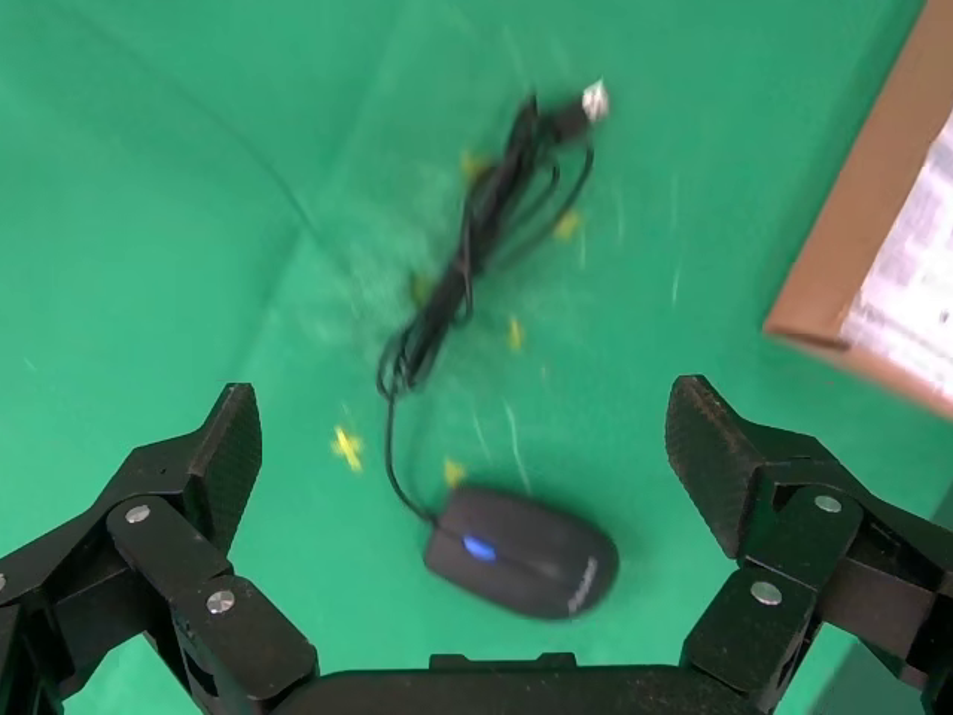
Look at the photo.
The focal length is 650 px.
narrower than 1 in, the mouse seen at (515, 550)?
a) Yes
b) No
b) No

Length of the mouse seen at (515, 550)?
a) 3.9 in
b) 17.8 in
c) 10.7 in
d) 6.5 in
a) 3.9 in

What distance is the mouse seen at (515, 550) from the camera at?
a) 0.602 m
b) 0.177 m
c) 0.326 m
c) 0.326 m

